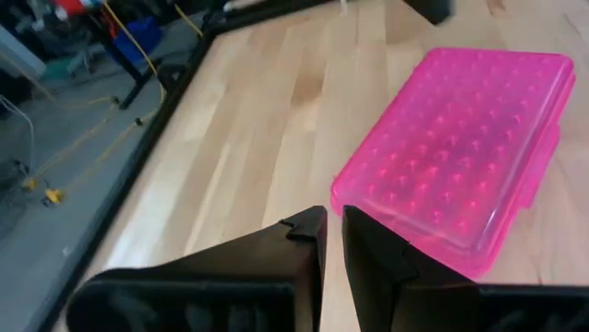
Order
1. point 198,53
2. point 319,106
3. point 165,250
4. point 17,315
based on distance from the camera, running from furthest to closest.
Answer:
1. point 17,315
2. point 198,53
3. point 319,106
4. point 165,250

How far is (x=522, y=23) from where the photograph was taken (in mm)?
378

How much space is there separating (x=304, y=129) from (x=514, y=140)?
0.779ft

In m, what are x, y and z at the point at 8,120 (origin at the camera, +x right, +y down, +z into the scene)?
(-3.478, -0.589, 3.559)

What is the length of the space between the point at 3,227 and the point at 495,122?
305.5 cm

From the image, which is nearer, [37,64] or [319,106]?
[319,106]

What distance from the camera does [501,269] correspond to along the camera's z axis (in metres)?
0.222

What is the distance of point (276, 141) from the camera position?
0.400m

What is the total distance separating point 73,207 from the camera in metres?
2.027

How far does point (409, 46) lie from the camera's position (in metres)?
0.429

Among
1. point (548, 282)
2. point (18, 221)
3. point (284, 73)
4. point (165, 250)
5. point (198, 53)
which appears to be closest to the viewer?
point (548, 282)

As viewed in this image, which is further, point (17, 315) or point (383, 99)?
point (17, 315)

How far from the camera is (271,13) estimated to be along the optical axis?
64.8 centimetres

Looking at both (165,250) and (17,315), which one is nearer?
(165,250)

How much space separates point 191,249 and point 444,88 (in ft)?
1.011

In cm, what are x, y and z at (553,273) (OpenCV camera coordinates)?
(18.3, 7.4, 21.0)

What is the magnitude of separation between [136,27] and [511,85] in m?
3.803

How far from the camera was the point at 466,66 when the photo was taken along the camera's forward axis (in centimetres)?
27.5

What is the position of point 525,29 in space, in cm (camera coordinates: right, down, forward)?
(28.7, -17.4, 36.9)

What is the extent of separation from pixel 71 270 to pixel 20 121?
4.287m

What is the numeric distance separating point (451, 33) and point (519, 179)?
11.83 inches

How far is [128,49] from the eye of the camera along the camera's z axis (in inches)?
115.58

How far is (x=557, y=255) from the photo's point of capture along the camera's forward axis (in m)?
0.215
